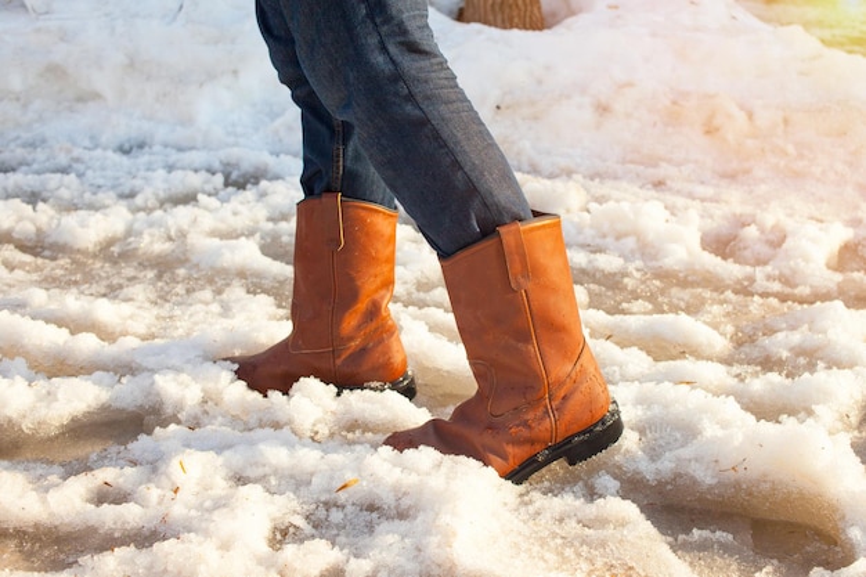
Measured point to point, pixel <33, 392> and the boot sole near <574, 446> are 0.7 m apart.
The distance between the lens and the boot sole near <574, 446> is 1.6 m.
Going straight from pixel <419, 181> to pixel <179, 359> covers 0.5 m.
The depth of pixel <419, 181> is 1.5 m.
